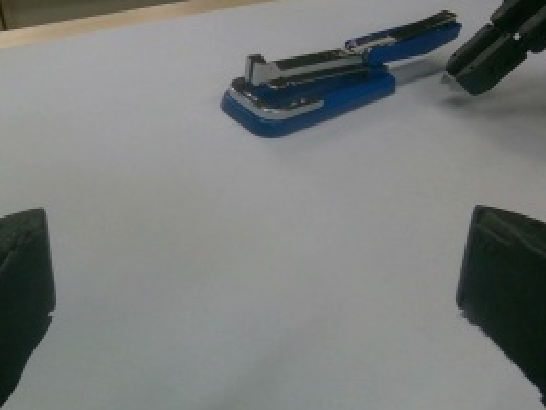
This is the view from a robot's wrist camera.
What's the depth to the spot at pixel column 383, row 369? From where the picture was taken, the spot at pixel column 383, row 369 is about 0.178 m away.
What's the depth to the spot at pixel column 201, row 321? From where the picture was taken, the spot at pixel column 201, row 321 is about 0.181 m away.
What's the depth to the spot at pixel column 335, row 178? From where the picture was taken, the spot at pixel column 335, row 178 is about 0.265 m away.
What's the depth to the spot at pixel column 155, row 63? From where the picture was taken, the spot at pixel column 155, row 63 is about 0.354 m away.
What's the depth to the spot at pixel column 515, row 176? From where the picture was taken, the spot at pixel column 515, row 176 is about 0.291 m away.
